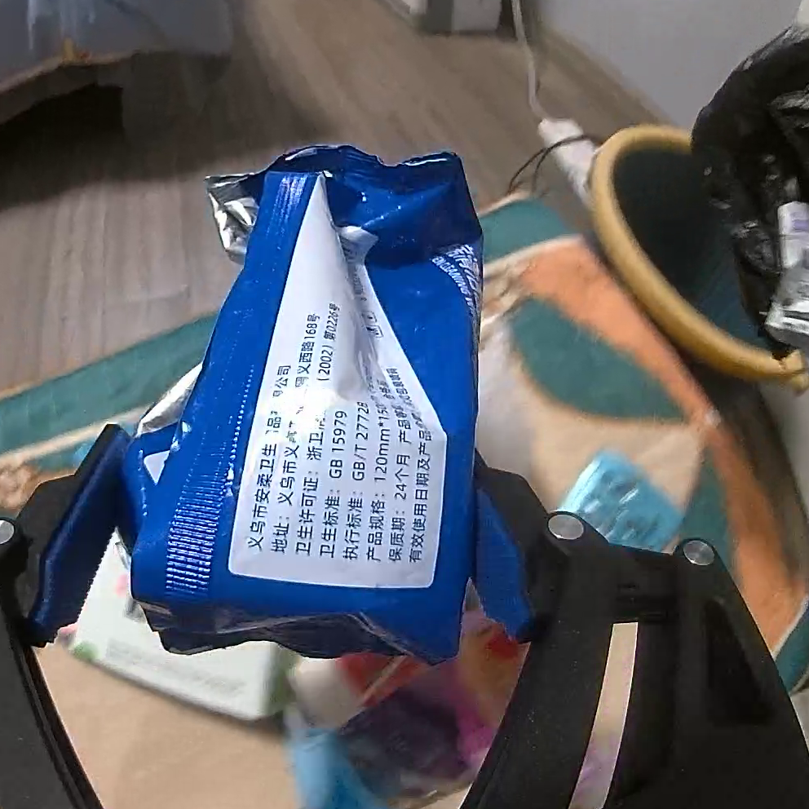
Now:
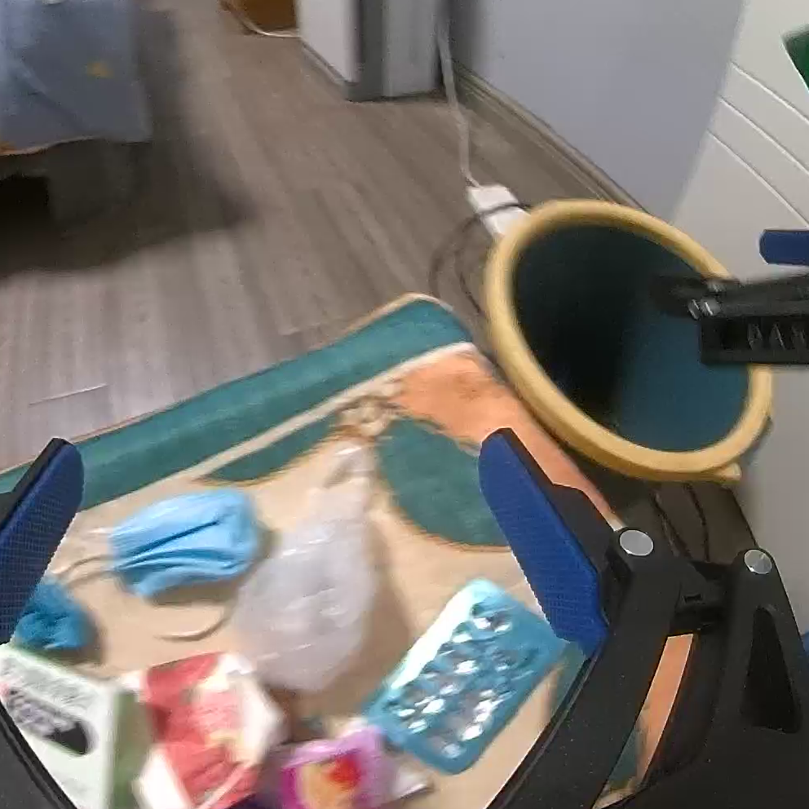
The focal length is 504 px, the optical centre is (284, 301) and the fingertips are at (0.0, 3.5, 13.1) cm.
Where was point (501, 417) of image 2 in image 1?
[613, 306]
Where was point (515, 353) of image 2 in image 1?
[627, 242]
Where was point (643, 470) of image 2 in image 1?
[735, 366]
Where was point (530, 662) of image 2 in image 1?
[656, 529]
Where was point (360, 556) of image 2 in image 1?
[501, 420]
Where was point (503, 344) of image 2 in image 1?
[613, 239]
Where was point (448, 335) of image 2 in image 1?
[562, 230]
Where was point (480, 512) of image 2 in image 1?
[604, 387]
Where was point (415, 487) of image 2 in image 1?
[546, 358]
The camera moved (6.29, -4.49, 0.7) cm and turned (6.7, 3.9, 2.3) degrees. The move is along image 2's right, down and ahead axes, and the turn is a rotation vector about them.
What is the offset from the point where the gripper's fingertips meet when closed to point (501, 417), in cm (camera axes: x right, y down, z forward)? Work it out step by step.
In image 1: (613, 306)
Lens distortion: too large to triangulate
Depth by eye ~ 28.1 cm
Right of the camera ~ 13.2 cm
Down from the camera ~ 7.1 cm
Offset = (right, down, depth) - fingertips = (13.2, 7.1, 28.1) - (0.0, 3.5, 13.1) = (13.2, 3.6, 15.0) cm
Would closing now pinch that exact spot? no
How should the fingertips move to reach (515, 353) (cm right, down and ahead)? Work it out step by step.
In image 1: (627, 242)
Lens distortion: too large to triangulate
Depth by eye ~ 28.5 cm
Right of the camera ~ 14.2 cm
Down from the camera ~ 3.2 cm
Offset = (right, down, depth) - fingertips = (14.2, 3.2, 28.5) - (0.0, 3.5, 13.1) = (14.2, -0.3, 15.4) cm
Would closing now pinch that exact spot? no
